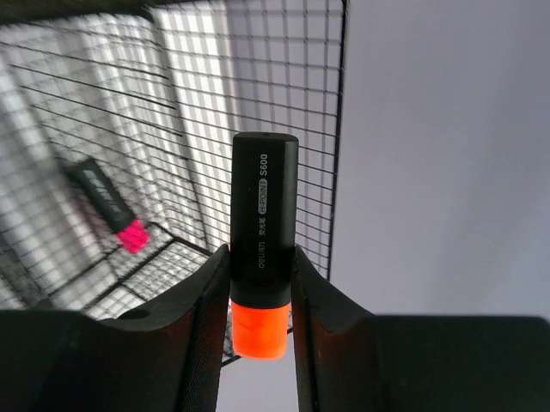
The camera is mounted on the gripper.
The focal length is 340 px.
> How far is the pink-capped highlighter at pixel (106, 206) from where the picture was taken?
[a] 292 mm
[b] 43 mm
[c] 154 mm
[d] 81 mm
[a]
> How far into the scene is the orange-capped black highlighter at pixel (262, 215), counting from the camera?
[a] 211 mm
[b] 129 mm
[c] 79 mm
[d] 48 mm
[b]
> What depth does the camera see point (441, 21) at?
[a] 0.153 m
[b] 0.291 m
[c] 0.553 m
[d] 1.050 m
[b]
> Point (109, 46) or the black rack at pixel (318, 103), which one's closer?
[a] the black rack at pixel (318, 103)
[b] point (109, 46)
[b]
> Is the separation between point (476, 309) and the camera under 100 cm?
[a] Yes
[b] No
[a]
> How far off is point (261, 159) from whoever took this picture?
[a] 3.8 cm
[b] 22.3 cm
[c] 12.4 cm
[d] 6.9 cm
[c]
